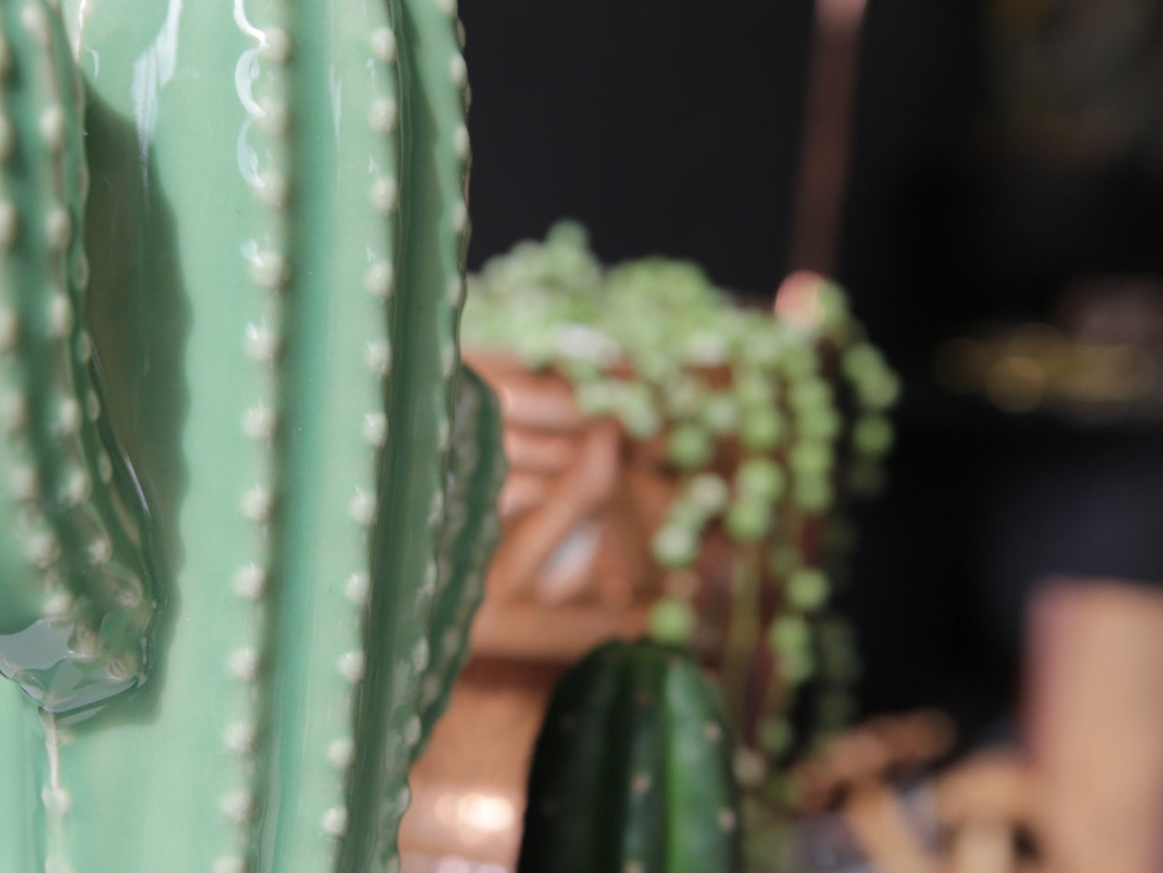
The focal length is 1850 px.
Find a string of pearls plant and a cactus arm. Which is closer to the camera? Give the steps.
String of pearls plant: pixel (730, 469), depth ≈ 49.3 cm
Cactus arm: pixel (465, 538), depth ≈ 36.1 cm
Comparison: 36.1 < 49.3
Closer to the camera: cactus arm
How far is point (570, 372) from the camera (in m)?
0.472
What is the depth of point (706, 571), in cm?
49.3
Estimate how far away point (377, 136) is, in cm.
29.5
